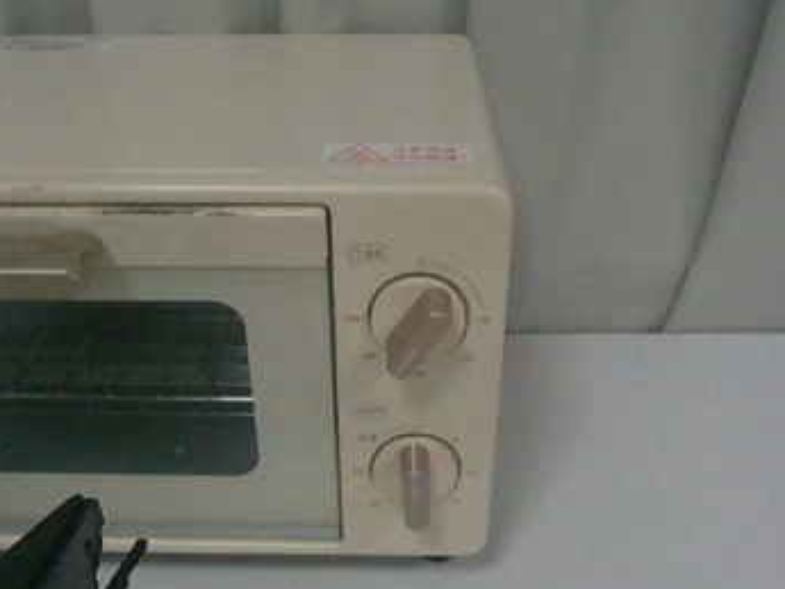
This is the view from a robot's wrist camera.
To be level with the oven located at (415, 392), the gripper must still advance 21 centimetres.
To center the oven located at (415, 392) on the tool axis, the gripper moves 1 centimetre to the right and 14 centimetres down.
